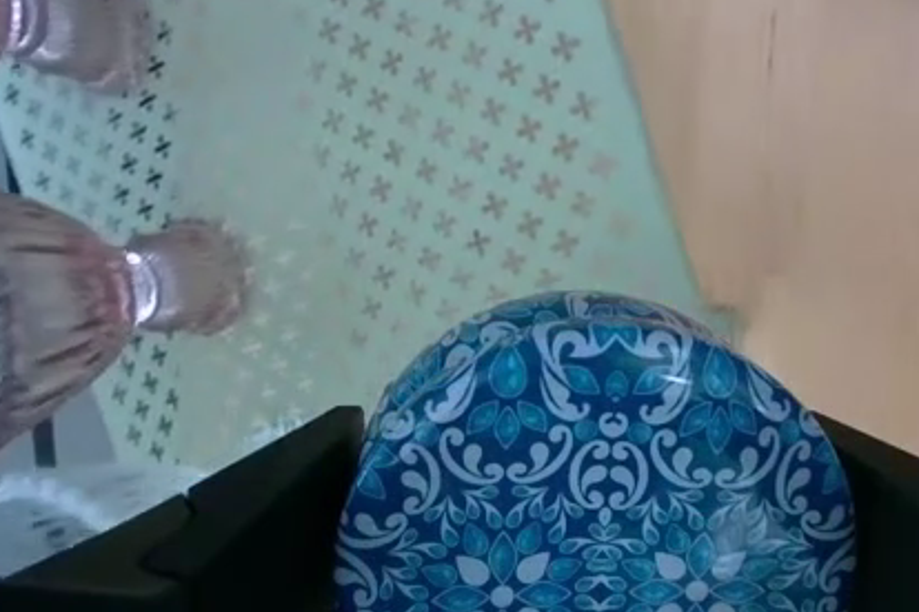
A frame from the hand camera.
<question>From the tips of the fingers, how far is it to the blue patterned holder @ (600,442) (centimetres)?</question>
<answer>The fingertips are 2.7 cm from the blue patterned holder @ (600,442).</answer>
